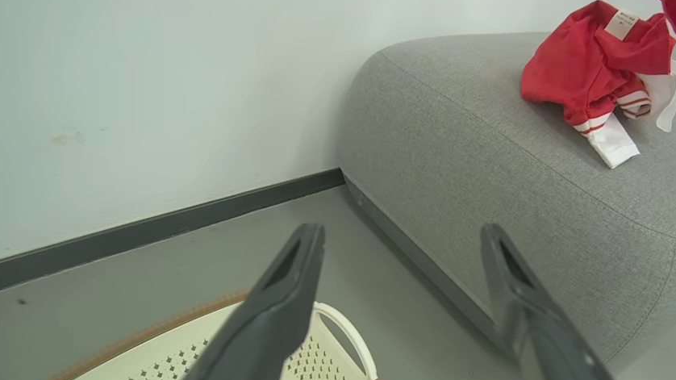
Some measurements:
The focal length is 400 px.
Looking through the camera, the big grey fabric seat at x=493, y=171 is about 45.3 cm away.
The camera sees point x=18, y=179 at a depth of 54.2 cm.
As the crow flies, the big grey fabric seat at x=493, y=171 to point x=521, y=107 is 9.6 cm.
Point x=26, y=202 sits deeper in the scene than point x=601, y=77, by 15.8 cm.
